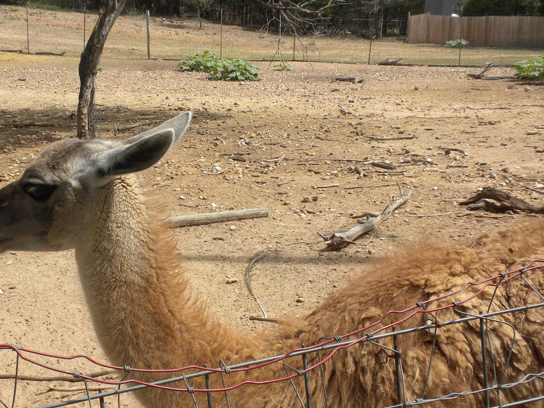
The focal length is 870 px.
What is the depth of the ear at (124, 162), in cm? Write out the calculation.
Endpoints: (74, 177), (175, 138)
True size ≈ 20.2 cm
Size in pixels = sqrt((175 - 74)^2 + (177 - 138)^2) = 108 px
Distance = focal length * true size / size in pixels = 870 * 20.2 / 108 = 162.7 cm
